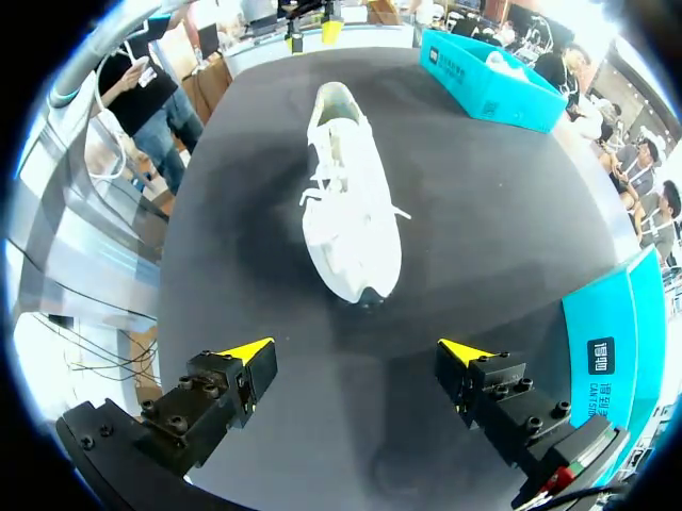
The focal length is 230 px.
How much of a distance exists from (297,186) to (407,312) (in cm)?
23.5

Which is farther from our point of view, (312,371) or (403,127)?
(403,127)

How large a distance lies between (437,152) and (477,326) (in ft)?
0.932

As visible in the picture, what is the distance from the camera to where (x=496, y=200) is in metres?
0.300

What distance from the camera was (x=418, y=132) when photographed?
0.355 m

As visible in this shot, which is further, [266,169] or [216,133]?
[216,133]

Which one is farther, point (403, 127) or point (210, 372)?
point (403, 127)

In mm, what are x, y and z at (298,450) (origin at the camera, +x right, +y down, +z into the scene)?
(-69, 230, 193)

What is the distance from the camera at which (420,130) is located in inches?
14.04

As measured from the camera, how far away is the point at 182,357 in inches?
9.10

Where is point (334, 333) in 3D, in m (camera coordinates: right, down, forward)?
(-0.025, 0.081, 0.244)

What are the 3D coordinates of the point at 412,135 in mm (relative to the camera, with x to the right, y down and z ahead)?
(103, -229, 351)

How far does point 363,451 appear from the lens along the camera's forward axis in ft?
0.631

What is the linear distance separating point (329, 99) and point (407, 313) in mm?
298

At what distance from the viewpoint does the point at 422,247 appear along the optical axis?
0.905 ft

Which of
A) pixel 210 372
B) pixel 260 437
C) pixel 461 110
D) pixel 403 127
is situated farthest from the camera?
pixel 461 110

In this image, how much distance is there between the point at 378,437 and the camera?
19.9 centimetres

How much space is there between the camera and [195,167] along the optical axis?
35.6 centimetres

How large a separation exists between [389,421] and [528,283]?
262mm

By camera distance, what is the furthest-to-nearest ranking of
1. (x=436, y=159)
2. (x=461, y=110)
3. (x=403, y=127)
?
1. (x=461, y=110)
2. (x=403, y=127)
3. (x=436, y=159)

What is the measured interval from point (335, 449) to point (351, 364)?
0.115 m

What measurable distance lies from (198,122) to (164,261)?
113.5 centimetres

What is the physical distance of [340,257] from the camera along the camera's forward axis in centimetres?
21.3
